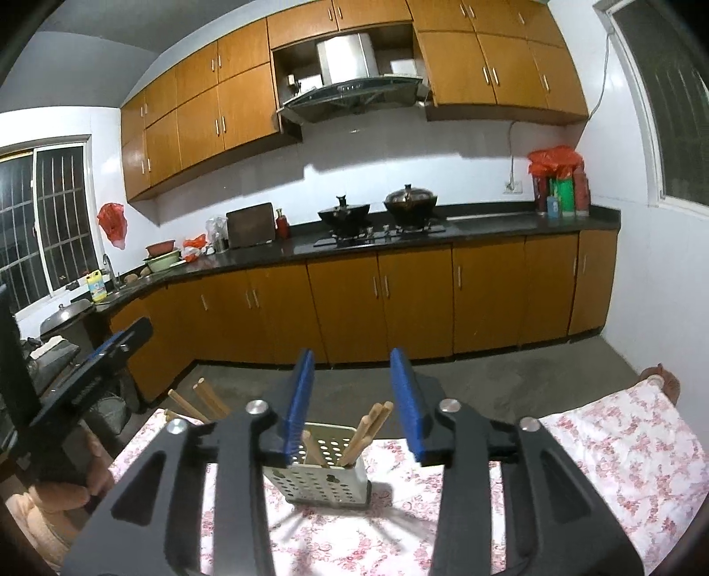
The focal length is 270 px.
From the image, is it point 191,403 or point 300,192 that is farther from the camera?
point 300,192

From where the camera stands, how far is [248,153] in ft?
5.464

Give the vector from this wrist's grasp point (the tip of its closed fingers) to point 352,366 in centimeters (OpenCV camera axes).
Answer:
(-0.2, 44.8, 154.2)

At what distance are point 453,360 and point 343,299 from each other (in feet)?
2.505

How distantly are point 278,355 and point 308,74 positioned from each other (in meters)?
1.994

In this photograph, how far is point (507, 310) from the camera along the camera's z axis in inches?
52.57

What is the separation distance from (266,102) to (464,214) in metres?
1.477

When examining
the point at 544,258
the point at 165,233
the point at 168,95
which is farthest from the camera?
the point at 165,233

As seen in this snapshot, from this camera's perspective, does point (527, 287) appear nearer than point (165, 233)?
Yes

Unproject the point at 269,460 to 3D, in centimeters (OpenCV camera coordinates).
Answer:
(-2.4, 5.0, 6.6)

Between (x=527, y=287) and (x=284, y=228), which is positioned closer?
(x=527, y=287)

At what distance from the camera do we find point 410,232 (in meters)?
1.429

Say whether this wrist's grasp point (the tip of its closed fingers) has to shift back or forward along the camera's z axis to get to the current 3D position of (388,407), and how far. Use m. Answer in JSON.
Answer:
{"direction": "forward", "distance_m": 0.051}

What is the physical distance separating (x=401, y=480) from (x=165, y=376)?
1.883 metres

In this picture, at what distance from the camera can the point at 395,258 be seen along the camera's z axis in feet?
4.383

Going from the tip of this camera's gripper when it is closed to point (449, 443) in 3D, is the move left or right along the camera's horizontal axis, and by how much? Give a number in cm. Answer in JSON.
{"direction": "right", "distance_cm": 2.7}

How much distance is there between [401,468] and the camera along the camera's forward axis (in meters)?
0.358

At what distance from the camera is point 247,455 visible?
5.9cm

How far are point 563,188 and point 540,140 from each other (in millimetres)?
429

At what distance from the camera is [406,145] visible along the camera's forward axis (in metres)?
1.619

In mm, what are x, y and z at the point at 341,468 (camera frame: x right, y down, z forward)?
(-12, 190, 243)

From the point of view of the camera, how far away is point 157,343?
59.26 inches

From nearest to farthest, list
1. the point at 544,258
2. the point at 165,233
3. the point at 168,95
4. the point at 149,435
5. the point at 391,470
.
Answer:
the point at 391,470
the point at 149,435
the point at 544,258
the point at 168,95
the point at 165,233

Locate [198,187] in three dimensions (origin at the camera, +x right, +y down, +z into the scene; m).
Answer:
(-1.321, -0.874, 1.946)

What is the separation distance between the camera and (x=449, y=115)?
138.8 centimetres

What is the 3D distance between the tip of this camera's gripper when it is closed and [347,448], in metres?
0.146

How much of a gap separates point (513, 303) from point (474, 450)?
4.968ft
